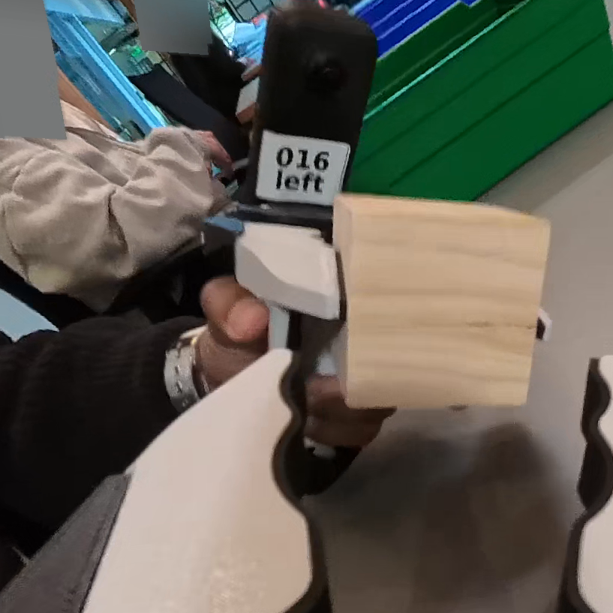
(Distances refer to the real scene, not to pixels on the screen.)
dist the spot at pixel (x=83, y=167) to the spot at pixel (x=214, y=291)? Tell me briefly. Around 97.4 centimeters.
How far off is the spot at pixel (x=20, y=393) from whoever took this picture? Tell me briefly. Estimated at 38.5 centimeters.
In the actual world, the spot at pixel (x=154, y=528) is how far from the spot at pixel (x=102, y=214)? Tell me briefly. 102.3 centimeters
